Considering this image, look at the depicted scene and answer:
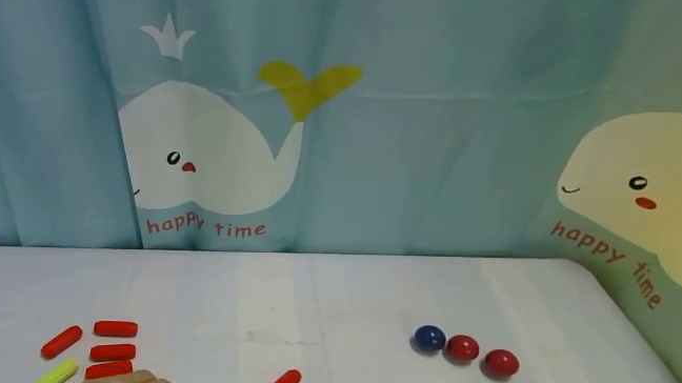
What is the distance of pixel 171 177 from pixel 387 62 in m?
0.291

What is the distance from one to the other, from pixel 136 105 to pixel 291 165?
214mm

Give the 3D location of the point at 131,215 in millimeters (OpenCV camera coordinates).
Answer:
(-283, 35, 647)

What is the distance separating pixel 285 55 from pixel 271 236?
0.300 m

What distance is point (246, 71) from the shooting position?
1.718 feet

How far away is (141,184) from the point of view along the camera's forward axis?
601mm

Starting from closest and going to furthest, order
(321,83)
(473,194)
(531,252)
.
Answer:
(321,83), (473,194), (531,252)

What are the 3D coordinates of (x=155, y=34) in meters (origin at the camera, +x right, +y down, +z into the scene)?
(-0.181, -0.175, 0.479)

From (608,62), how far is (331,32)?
31.0 centimetres

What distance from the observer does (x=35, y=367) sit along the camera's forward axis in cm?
49.1

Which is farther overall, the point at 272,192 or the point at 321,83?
the point at 272,192

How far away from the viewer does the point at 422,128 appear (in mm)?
635

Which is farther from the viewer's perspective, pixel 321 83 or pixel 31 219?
pixel 31 219

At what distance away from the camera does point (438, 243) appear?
82.0cm

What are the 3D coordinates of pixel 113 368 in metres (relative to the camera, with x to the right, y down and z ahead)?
(-0.252, 0.224, 0.514)

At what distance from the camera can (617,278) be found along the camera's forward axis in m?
0.831

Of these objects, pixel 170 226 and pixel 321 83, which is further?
pixel 170 226

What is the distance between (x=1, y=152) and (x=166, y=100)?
0.769 ft

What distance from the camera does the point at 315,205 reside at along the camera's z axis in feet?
2.322

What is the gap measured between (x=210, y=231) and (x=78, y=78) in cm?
29.3

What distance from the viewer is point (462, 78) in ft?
1.927

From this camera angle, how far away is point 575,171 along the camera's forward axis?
0.783m

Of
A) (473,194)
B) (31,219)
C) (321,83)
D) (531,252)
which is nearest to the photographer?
(321,83)
